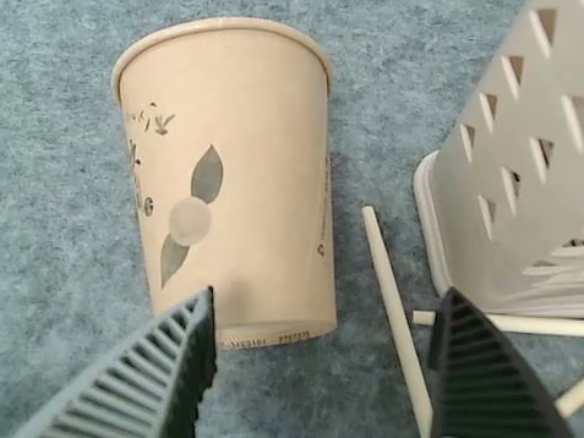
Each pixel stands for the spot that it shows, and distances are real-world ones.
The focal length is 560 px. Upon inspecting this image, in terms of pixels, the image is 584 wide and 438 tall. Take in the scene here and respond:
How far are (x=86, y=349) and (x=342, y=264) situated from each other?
96 millimetres

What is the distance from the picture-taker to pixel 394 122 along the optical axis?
0.23m

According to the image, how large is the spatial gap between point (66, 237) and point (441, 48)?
0.17 metres

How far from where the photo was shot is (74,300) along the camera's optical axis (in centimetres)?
19.9

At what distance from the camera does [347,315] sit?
8.02 inches

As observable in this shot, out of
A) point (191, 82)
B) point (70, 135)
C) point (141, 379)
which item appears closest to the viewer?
point (141, 379)

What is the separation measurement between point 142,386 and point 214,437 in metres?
0.10

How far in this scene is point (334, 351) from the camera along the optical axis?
0.20 meters

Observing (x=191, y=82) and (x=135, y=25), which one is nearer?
(x=191, y=82)

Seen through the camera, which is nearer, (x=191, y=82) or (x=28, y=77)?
(x=191, y=82)

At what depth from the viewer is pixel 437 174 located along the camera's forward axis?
0.20 meters

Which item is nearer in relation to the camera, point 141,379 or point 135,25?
point 141,379

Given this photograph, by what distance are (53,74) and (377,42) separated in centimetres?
13.6

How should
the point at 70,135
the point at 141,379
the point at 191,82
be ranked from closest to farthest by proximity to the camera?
the point at 141,379, the point at 191,82, the point at 70,135

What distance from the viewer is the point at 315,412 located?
19.3 centimetres

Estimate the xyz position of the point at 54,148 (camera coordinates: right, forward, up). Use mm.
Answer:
(-93, 213, 27)

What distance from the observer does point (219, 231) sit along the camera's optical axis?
0.15 metres

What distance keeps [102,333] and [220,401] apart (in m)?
0.05

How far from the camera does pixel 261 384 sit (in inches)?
7.62

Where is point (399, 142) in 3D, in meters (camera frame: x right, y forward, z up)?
(0.044, 0.228, 0.031)

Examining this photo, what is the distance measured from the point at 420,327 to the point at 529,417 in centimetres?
10.5

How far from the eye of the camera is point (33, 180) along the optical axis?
21.0 centimetres

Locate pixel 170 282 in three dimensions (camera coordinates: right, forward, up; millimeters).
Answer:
(-34, 155, -18)
